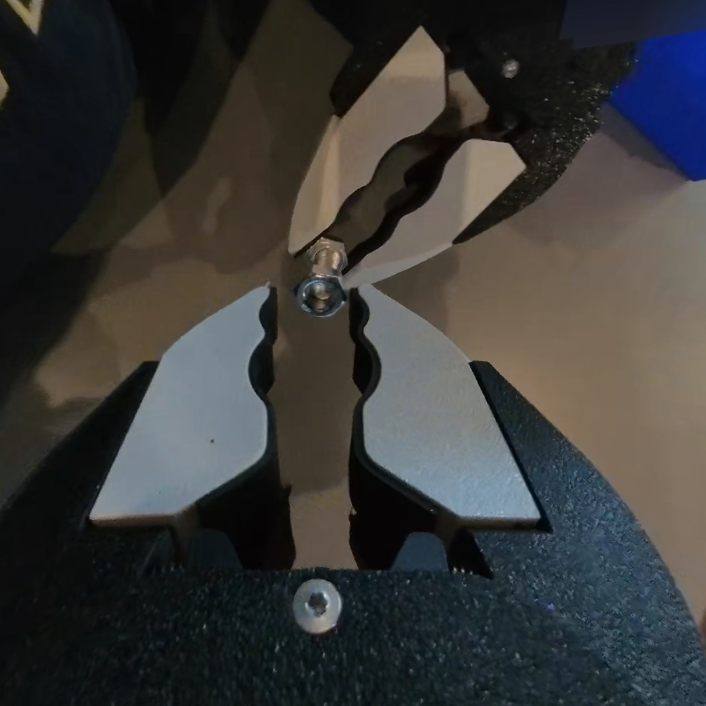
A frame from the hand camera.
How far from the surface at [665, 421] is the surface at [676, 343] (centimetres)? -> approx. 6.2 centimetres
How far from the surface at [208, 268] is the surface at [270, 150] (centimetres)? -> approx. 7.5 centimetres
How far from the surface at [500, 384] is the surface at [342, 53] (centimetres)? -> approx. 23.2 centimetres
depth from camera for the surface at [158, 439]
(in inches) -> approx. 2.8 inches
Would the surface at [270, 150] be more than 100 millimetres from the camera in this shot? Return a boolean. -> true
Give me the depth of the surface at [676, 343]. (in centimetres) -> approx. 34.8 centimetres
